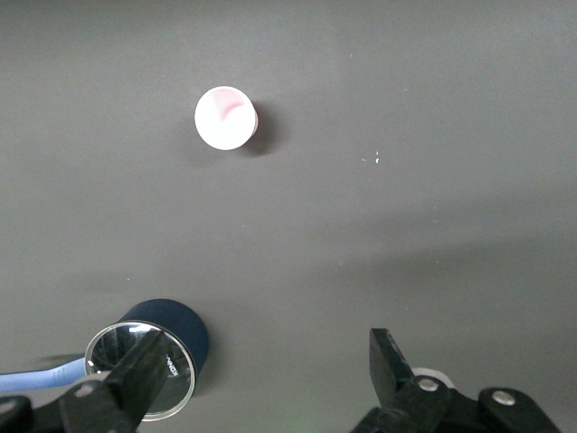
point <77, 223> camera depth	57.3 centimeters
point <326, 90> camera depth	49.4 centimeters
point <559, 280> camera depth	52.5 centimeters
